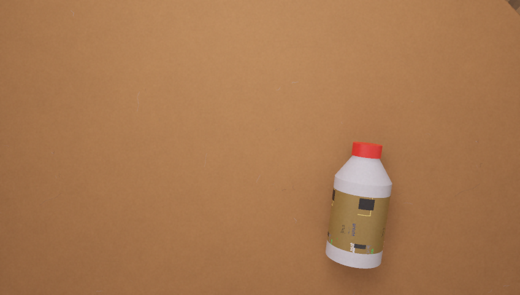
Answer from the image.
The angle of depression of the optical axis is 83 degrees.
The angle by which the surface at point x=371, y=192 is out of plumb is 86 degrees.
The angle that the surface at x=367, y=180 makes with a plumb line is 56 degrees.
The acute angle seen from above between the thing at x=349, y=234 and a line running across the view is 85 degrees.
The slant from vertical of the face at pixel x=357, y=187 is 66 degrees.
